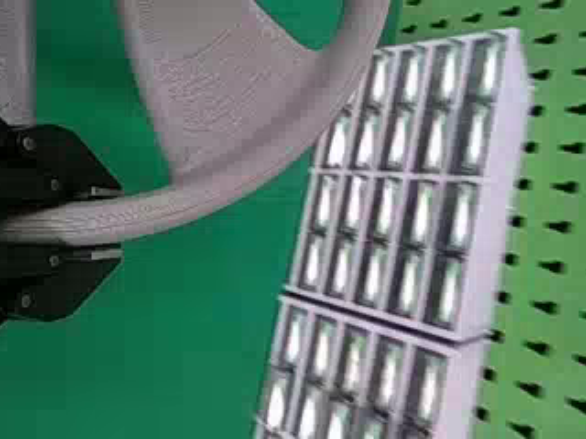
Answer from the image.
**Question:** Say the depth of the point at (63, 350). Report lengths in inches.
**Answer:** Roughly 12.8 in from the viewpoint.

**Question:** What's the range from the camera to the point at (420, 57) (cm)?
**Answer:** Approximately 47.0 cm.

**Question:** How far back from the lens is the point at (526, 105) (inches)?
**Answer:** 19.9 in or so.

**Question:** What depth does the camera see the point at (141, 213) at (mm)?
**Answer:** Roughly 124 mm.

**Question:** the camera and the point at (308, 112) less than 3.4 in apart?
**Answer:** no

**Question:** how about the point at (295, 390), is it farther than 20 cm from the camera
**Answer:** yes

